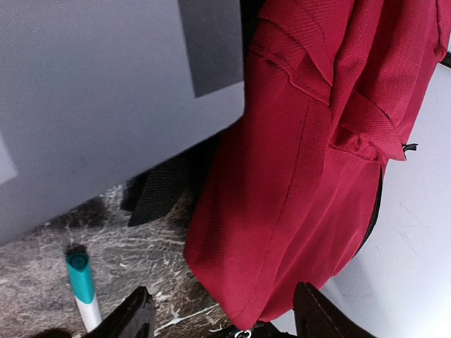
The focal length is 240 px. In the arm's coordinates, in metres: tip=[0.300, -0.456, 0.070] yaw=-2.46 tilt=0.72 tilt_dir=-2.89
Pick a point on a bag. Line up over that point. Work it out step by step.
Bag: pixel (339, 70)
Spot straight below the gripper: (162, 222)
Error right in the picture ≈ 0.075 m
Error up in the picture ≈ 0.075 m
Picture right, in the arm's axes = (cos(yaw), sin(yaw)) = (cos(-2.46), sin(-2.46)) = (-0.777, -0.630)
Picture up, in the arm's axes = (-sin(yaw), cos(yaw)) = (0.630, -0.777)
Move = error right * picture right + error up * picture up = 0.075 * (-0.777, -0.630) + 0.075 * (0.630, -0.777) = (-0.011, -0.106) m
New position = tip + move = (0.300, -0.456) + (-0.011, -0.106) = (0.289, -0.562) m
Length of the move = sqrt((-0.011)^2 + (-0.106)^2) = 0.107 m
Already lined up (within 0.02 m)? 0.107 >= 0.02, so no
